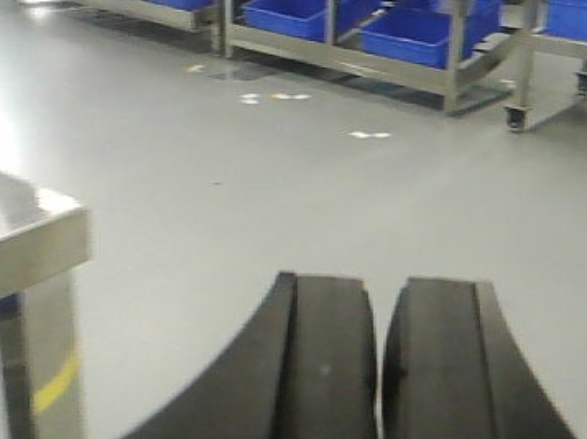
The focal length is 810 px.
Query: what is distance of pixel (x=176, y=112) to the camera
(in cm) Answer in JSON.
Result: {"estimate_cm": 307.9}
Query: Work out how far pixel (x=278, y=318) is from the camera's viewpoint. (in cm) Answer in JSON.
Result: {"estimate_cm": 10.8}
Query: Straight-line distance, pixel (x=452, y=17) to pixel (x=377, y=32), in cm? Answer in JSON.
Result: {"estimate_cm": 43.4}
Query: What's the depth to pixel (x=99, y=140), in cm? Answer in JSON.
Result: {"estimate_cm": 280.1}
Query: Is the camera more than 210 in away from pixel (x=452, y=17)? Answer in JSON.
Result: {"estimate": false}
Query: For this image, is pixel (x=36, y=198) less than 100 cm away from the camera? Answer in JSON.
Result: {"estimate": true}
